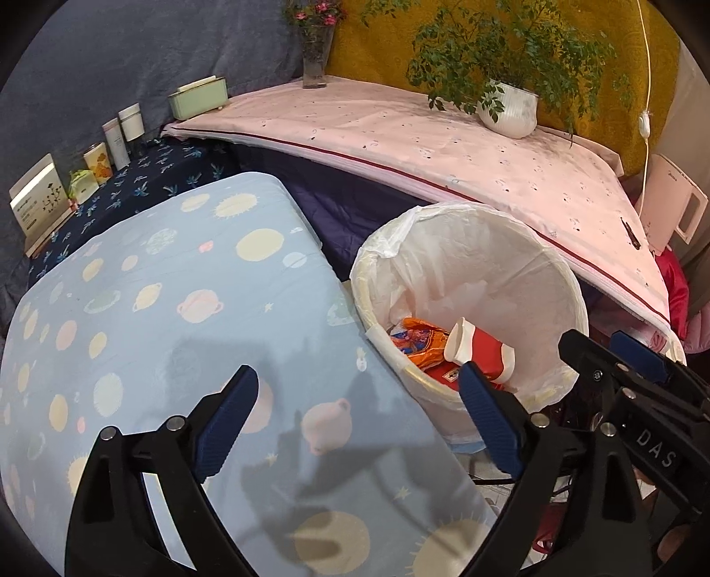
Guess how far the blue planet-print bedding at pixel (147, 337) is from the lens. Tell me briefly. 206 mm.
Does point (451, 368) appear closer to the camera than point (484, 286) in this picture? Answer yes or no. Yes
Camera-to-point (281, 234) range? Tell me briefly. 297 mm, roughly.
